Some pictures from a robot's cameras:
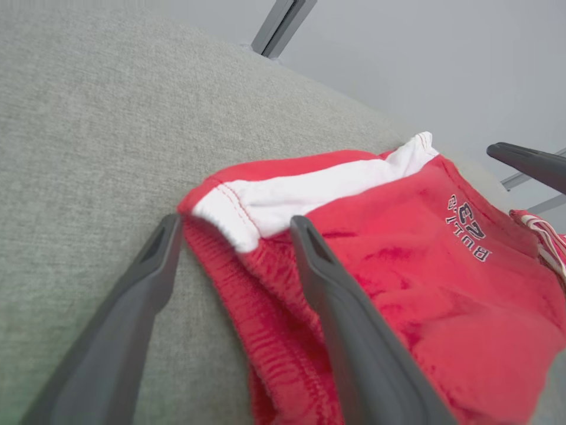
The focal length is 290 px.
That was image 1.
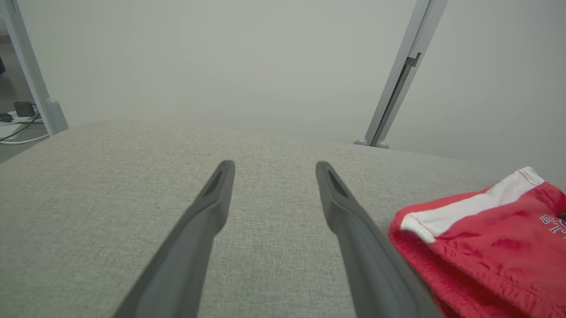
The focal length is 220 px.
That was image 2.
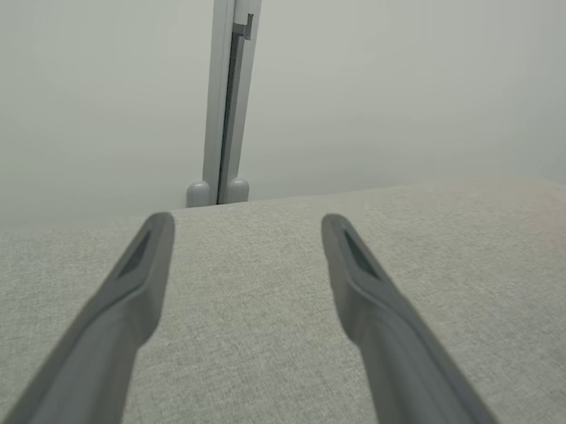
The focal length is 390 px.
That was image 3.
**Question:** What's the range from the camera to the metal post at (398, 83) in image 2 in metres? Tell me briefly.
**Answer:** Close to 0.602 meters.

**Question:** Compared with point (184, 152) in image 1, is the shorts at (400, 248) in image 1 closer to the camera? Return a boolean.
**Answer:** False

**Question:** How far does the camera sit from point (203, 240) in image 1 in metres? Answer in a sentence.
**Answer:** The depth is 0.117 meters.

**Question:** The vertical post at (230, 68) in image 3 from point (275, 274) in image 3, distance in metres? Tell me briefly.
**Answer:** 0.413 meters or so.

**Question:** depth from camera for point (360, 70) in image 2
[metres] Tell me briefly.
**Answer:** Roughly 0.571 meters from the viewpoint.

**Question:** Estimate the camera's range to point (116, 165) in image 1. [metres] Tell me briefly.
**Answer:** Around 0.115 meters.

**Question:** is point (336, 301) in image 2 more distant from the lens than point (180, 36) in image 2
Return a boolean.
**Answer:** False

